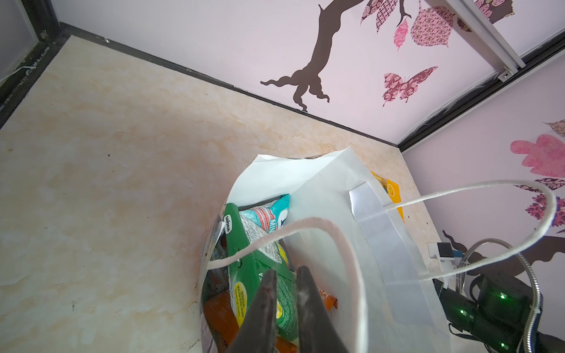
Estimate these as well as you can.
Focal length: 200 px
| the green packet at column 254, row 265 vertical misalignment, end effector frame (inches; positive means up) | -3.1 |
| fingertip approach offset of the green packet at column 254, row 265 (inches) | 2.8 |
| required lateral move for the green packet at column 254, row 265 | left |
